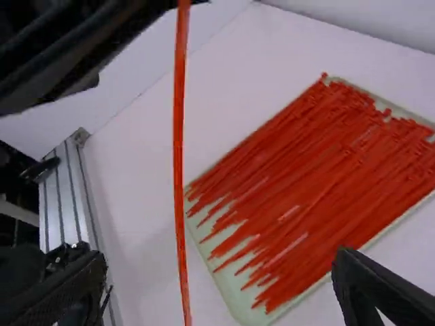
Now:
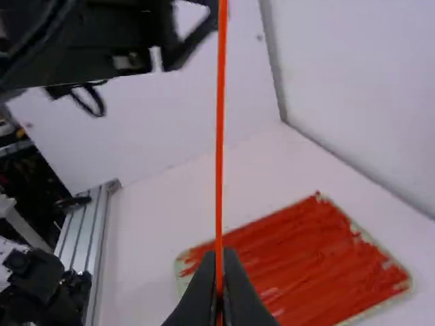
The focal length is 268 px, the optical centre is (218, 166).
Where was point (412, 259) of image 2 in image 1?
out of view
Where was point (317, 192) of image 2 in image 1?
[323, 74]
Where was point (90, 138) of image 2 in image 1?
hidden
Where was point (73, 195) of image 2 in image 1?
[39, 160]
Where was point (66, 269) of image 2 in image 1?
[56, 245]
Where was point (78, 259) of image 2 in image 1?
[67, 228]
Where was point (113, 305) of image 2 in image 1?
[123, 267]
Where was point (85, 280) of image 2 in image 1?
[84, 251]
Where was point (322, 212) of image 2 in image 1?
[335, 97]
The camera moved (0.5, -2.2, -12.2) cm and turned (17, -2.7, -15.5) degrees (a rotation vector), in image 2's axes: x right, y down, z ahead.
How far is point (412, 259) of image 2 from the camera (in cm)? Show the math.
Same point in image 1: out of view, so can't triangulate
Depth by eye: about 44.8 cm
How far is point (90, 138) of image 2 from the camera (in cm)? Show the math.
Same point in image 1: hidden, so can't triangulate
Depth by eye: about 81.4 cm
